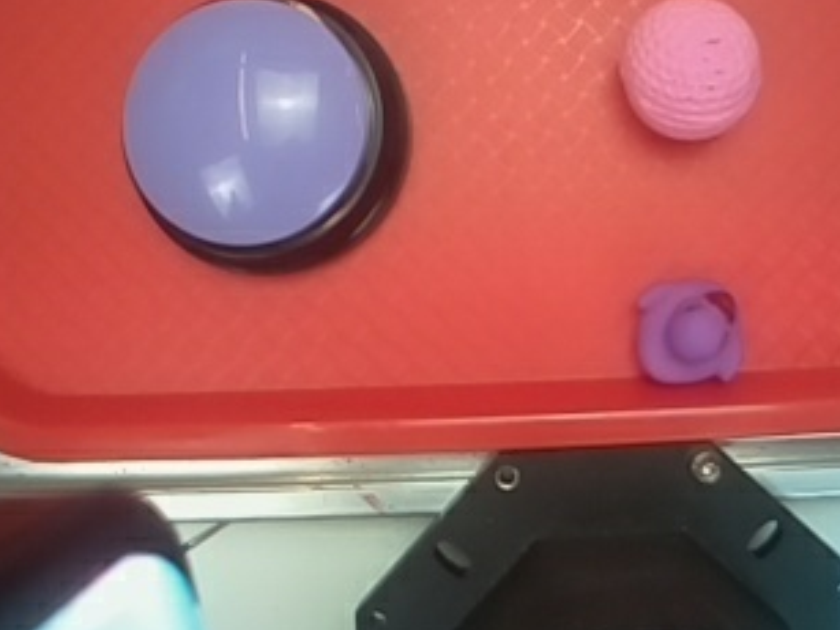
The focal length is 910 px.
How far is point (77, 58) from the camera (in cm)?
29.1
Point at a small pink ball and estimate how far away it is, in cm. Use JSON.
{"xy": [693, 69], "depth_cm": 26.7}
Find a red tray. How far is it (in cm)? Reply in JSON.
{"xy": [532, 387], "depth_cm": 28.3}
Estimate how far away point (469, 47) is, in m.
0.291
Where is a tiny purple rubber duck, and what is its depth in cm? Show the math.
Position in the image: (688, 330)
Edges: (636, 332), (740, 332)
Span in the image = 740 − 636 = 104 px
True span ≈ 3.2 cm
Depth = focal length × true span / span in the image = 910 × 3.2 / 104 = 28.0 cm
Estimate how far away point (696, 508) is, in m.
0.267
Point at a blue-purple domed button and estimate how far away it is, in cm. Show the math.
Position in the image: (258, 127)
Edges: (124, 131), (384, 131)
Span in the image = 384 − 124 = 260 px
True span ≈ 7.6 cm
Depth = focal length × true span / span in the image = 910 × 7.6 / 260 = 26.6 cm
